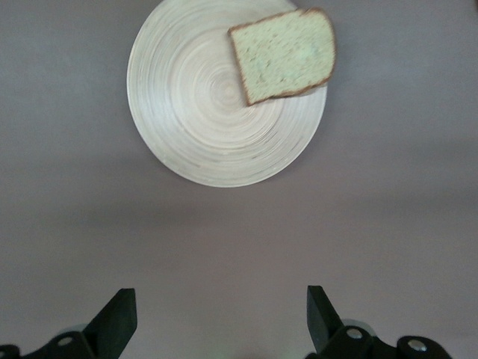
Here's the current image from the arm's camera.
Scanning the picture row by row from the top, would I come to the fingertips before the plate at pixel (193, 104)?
no
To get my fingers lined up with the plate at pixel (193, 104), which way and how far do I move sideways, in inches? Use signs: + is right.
-2.7
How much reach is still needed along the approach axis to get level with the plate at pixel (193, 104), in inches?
12.8
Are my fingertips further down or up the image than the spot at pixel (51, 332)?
up
